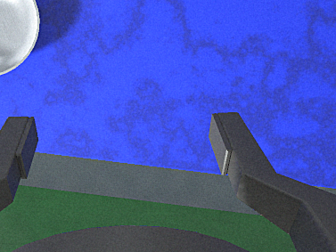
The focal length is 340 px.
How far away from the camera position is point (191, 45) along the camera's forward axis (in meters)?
0.456

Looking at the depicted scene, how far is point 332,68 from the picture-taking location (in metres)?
0.475

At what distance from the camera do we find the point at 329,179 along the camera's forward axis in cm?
48.0

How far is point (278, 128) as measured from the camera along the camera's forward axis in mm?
471

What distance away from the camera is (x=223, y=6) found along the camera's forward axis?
1.503ft

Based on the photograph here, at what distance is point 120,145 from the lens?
45.1cm

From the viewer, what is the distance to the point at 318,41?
472 millimetres

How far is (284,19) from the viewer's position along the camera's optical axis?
0.467 metres

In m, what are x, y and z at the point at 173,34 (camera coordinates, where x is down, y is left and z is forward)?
(-0.122, -0.006, 0.453)

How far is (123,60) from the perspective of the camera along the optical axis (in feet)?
1.468
